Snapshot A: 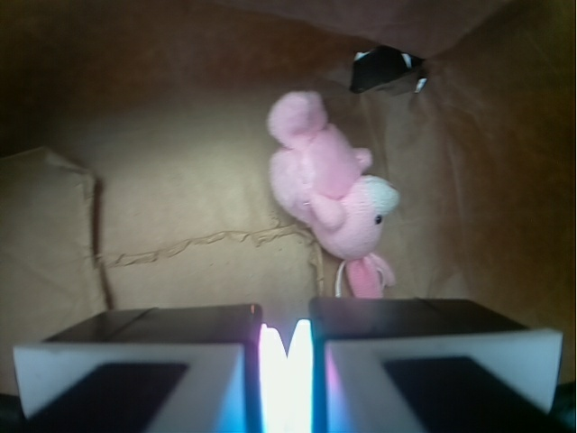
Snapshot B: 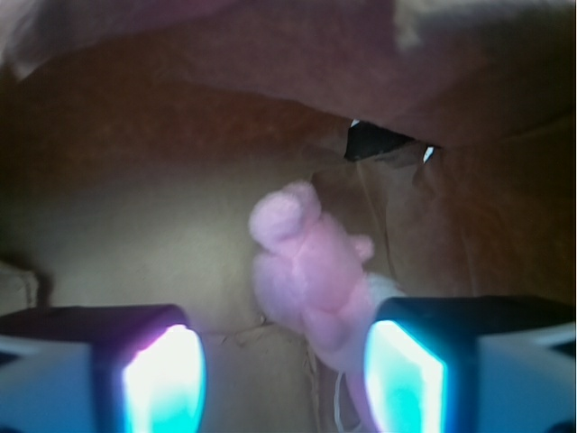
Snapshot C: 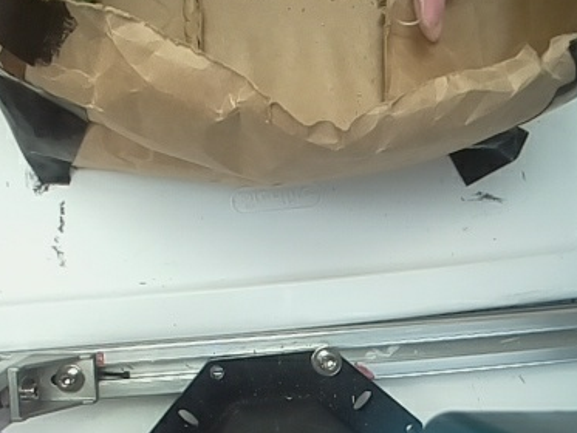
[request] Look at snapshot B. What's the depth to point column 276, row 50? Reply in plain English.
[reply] The scene depth at point column 276, row 50 is 6.5cm.
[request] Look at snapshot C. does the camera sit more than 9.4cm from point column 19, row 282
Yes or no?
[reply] Yes.
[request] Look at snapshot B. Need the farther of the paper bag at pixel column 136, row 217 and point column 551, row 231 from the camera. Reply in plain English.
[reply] Between the paper bag at pixel column 136, row 217 and point column 551, row 231, the one lying at greater depth is the paper bag at pixel column 136, row 217.
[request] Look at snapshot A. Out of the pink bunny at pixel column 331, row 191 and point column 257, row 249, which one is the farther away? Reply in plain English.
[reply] Of the pink bunny at pixel column 331, row 191 and point column 257, row 249, the more distant from the viewpoint is point column 257, row 249.
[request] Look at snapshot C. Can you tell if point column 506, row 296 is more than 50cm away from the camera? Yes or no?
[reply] No.
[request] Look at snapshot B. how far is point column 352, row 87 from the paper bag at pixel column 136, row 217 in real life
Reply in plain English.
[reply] Point column 352, row 87 lies at a distance from the paper bag at pixel column 136, row 217 of about 10.0cm.
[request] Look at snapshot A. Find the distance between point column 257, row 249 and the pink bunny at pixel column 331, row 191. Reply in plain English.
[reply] Going straight from point column 257, row 249 to the pink bunny at pixel column 331, row 191 covers 5.2cm.
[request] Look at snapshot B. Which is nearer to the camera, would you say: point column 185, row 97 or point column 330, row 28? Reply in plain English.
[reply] Of point column 185, row 97 and point column 330, row 28, the camera is closer to point column 330, row 28.
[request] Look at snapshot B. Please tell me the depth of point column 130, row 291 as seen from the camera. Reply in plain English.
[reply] From the lens, point column 130, row 291 is about 12.1cm away.
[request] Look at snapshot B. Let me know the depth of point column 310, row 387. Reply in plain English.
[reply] The distance from the camera to point column 310, row 387 is 12.9cm.
